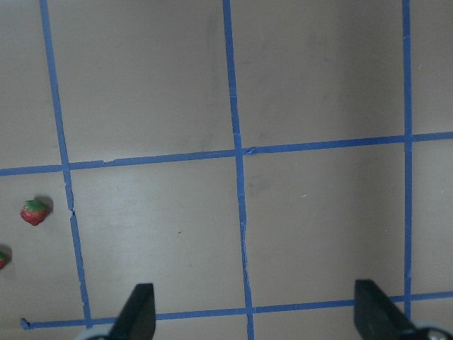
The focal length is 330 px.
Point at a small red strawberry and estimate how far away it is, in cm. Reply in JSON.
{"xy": [35, 210], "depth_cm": 44.5}
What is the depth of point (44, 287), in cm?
48.2
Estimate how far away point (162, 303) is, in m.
0.488
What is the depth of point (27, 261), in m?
0.478
